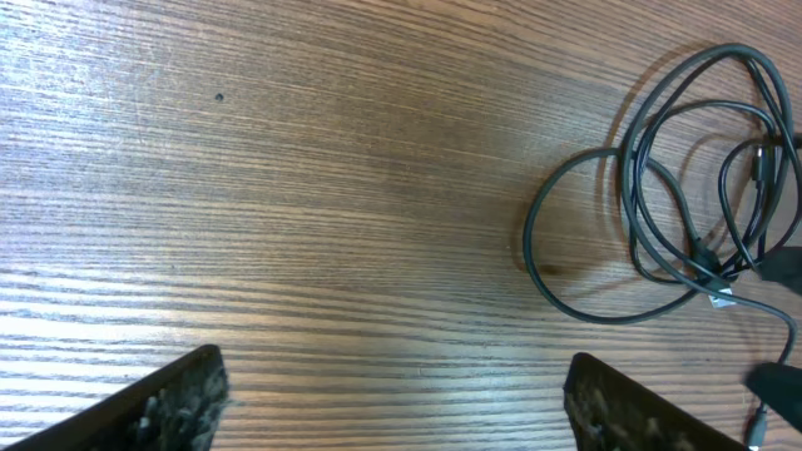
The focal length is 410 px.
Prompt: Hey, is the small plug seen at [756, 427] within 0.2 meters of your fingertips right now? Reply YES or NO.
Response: NO

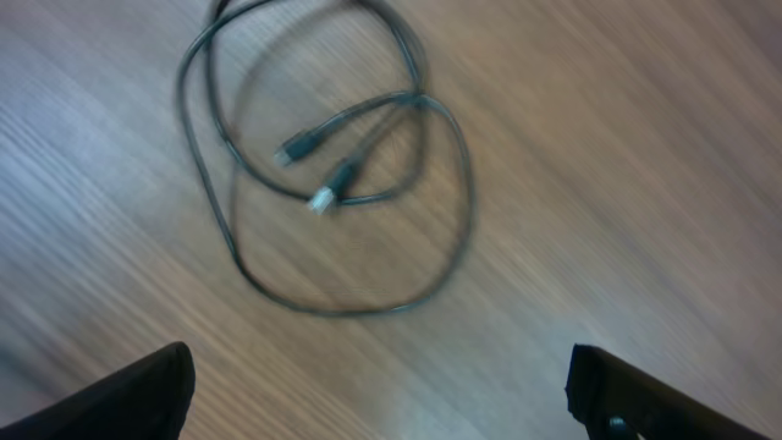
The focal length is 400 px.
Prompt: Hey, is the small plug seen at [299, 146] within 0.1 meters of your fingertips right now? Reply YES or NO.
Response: NO

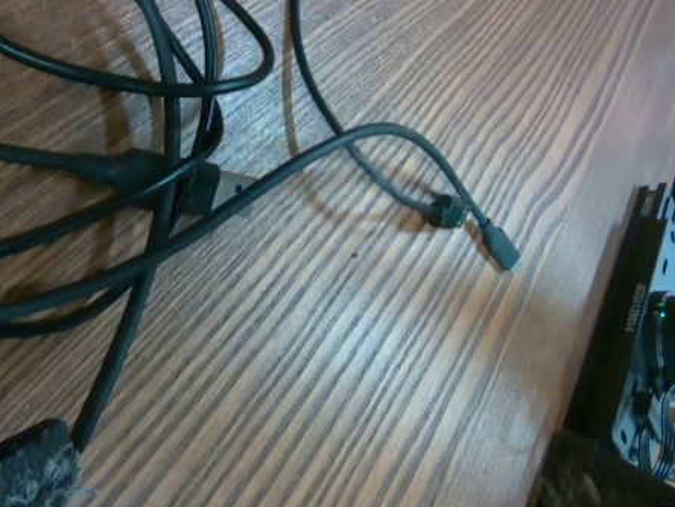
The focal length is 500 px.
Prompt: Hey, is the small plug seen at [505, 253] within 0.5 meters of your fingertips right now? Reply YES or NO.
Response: YES

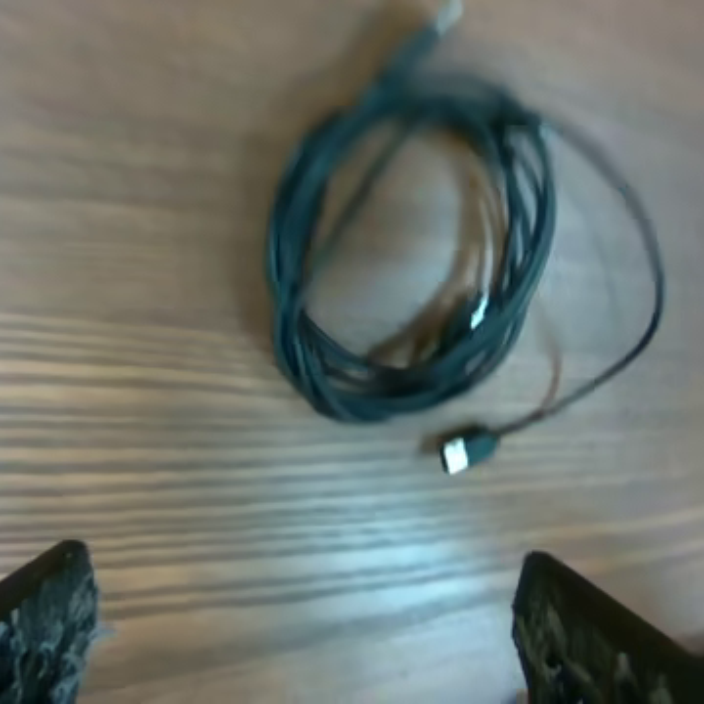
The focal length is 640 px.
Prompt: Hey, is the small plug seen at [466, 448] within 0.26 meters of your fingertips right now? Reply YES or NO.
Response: YES

